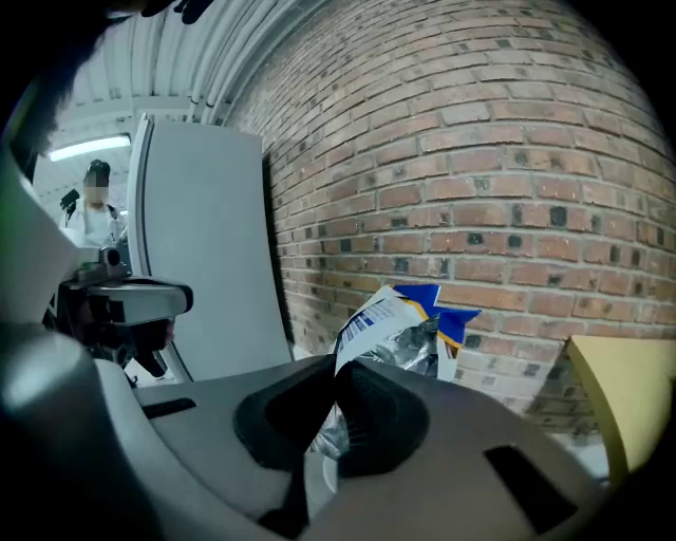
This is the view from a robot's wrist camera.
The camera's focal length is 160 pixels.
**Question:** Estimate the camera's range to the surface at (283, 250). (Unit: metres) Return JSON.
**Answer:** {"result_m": 0.753}

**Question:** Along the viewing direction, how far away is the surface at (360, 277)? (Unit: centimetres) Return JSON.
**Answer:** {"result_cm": 49.1}

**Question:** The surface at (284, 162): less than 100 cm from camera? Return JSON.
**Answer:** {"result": true}

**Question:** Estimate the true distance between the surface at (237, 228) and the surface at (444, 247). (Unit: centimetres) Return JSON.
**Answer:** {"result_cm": 72.5}

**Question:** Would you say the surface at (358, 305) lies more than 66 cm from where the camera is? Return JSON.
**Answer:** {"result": false}

